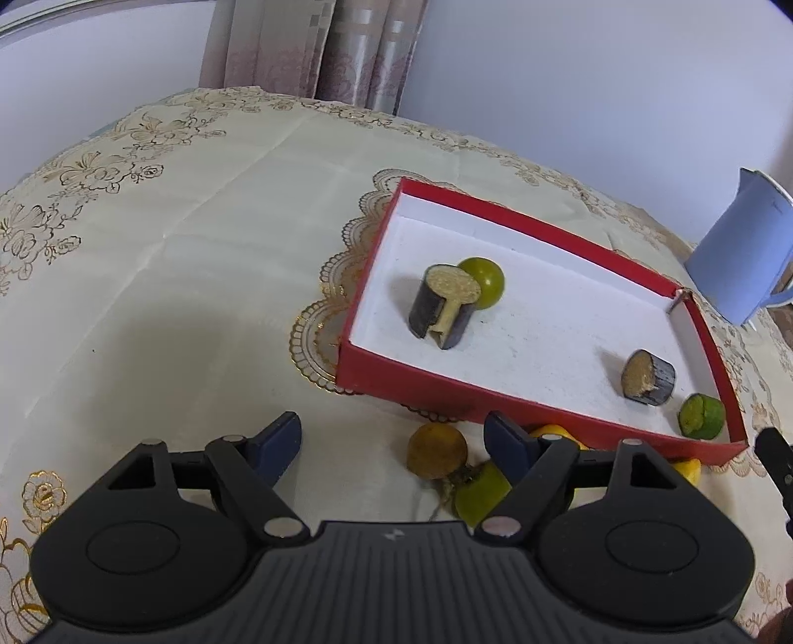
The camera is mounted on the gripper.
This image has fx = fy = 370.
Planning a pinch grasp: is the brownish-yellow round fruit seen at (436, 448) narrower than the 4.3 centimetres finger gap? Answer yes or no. yes
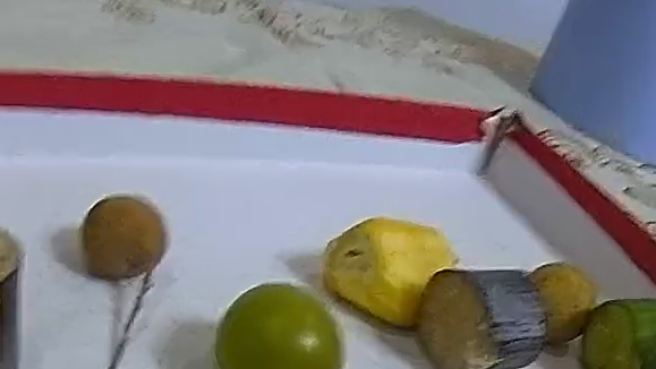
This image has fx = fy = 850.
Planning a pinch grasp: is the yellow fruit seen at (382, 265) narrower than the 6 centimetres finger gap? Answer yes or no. yes
